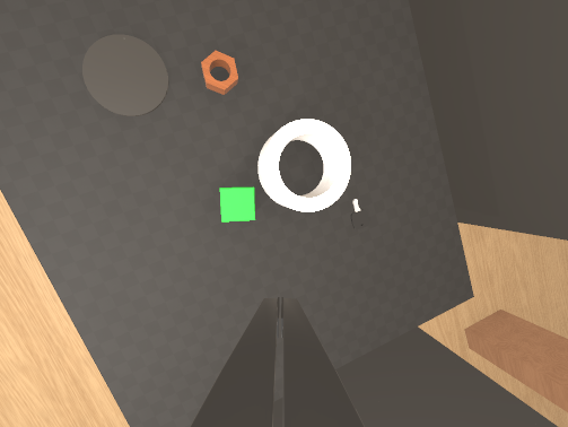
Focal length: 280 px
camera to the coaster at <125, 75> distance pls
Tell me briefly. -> 318 mm or so.
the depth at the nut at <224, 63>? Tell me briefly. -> About 334 mm from the camera.
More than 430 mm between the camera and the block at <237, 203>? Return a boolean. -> False
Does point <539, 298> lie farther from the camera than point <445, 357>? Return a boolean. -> True
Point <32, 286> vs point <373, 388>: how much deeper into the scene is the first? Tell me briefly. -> Just about 426 mm.
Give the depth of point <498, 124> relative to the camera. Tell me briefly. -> 613 mm.
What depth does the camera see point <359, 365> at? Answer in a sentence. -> I'd say 674 mm.
